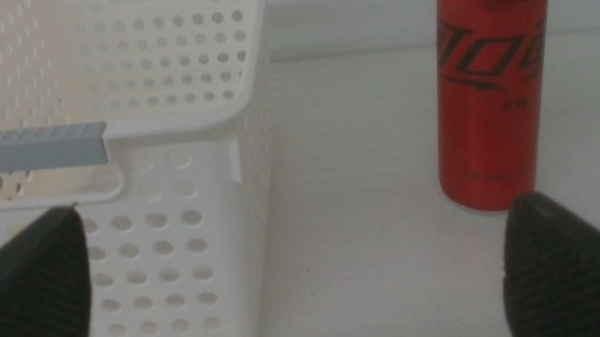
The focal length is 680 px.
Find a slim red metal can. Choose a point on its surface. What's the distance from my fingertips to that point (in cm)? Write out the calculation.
Where the fingertips would meet: pixel (303, 241), depth ≈ 11.9 cm
Slim red metal can: pixel (490, 82), depth ≈ 35.2 cm
Forward = object depth - fingertip depth = 35.2 - 11.9 = 23.3 cm
Right of the fingertips ≈ 10.3 cm
Down from the fingertips ≈ -2.6 cm
Total distance = √(forward² + right² + down²) = √(23.3² + 10.3² + (-2.6)²) = 25.6 cm
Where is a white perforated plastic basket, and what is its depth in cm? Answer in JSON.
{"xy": [177, 89], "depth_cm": 53.5}
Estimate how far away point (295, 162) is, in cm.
48.5
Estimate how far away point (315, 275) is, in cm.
37.9
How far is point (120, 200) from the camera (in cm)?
28.1
